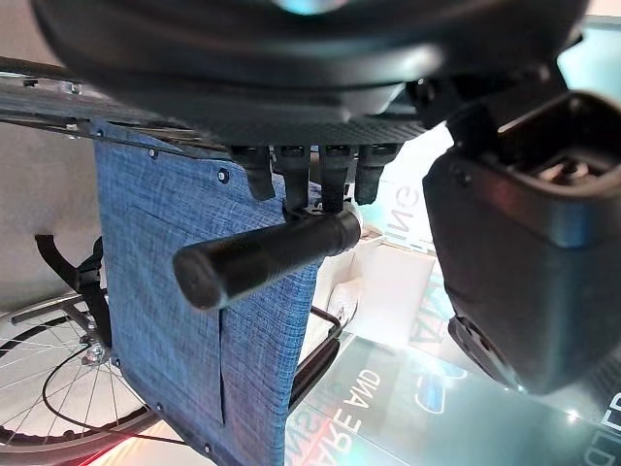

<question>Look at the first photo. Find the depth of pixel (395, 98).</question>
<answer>about 6.5 centimeters</answer>
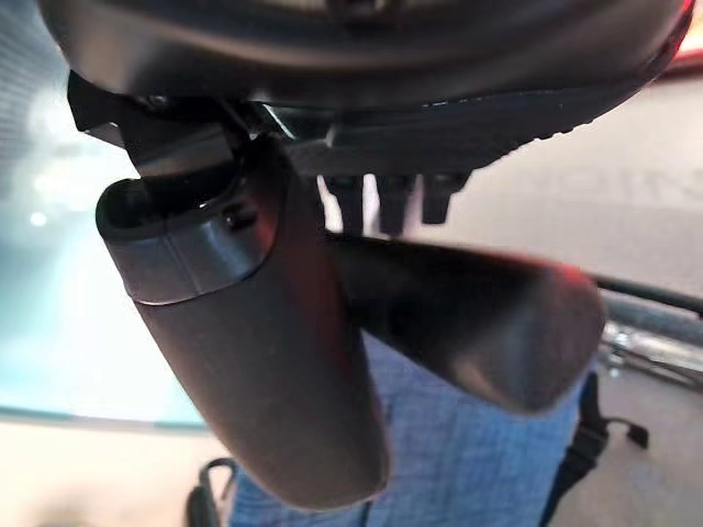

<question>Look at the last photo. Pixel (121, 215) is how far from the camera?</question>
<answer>about 5.9 centimeters</answer>
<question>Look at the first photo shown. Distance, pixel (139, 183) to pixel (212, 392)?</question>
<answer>about 28.9 centimeters</answer>
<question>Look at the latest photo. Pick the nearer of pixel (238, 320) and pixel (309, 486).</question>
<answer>pixel (238, 320)</answer>
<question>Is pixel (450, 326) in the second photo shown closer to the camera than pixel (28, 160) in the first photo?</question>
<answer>yes</answer>
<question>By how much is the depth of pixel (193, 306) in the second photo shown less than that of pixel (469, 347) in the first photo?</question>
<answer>3.4 centimeters</answer>
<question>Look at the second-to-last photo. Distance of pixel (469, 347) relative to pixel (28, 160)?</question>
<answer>about 87.4 centimeters</answer>
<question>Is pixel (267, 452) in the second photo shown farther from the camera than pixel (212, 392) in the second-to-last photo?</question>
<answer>no</answer>
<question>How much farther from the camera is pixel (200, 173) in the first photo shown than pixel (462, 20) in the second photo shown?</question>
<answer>28.8 centimeters</answer>
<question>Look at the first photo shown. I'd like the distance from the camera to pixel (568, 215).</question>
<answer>about 5.2 centimeters</answer>
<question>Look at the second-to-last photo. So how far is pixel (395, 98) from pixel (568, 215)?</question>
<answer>about 4.0 centimeters</answer>
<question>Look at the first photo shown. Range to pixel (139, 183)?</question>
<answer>about 38.6 centimeters</answer>
